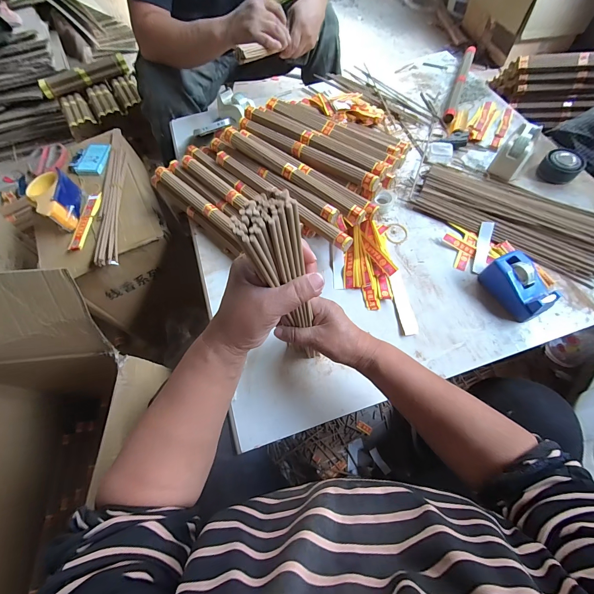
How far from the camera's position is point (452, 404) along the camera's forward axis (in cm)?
29.6

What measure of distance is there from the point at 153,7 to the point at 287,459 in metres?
1.134

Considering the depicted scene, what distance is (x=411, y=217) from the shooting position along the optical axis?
0.566m

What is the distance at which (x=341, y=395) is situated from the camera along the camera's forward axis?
1.403 ft

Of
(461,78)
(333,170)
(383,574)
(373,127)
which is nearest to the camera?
(383,574)

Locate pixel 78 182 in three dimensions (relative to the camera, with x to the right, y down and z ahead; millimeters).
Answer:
(-520, -272, 700)

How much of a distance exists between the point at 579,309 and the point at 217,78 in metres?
1.118

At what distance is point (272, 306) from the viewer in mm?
230

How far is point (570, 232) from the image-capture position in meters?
0.509

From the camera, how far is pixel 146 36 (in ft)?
2.268

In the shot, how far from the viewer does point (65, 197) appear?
0.622m

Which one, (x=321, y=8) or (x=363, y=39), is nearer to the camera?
(x=321, y=8)

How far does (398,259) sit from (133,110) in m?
1.141

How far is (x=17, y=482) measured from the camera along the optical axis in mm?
632

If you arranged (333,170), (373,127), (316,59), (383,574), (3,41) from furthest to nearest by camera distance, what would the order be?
(3,41), (316,59), (373,127), (333,170), (383,574)

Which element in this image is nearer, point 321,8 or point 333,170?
point 333,170

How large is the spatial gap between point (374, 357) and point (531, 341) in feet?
0.974

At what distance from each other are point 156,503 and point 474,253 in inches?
22.28

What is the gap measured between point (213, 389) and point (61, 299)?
33.2 centimetres

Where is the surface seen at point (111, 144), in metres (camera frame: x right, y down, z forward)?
(-0.474, -0.389, 0.749)

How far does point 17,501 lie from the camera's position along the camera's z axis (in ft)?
2.053

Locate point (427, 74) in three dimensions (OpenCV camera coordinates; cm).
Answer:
(34.4, -58.8, 77.5)

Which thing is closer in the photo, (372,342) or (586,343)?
(372,342)
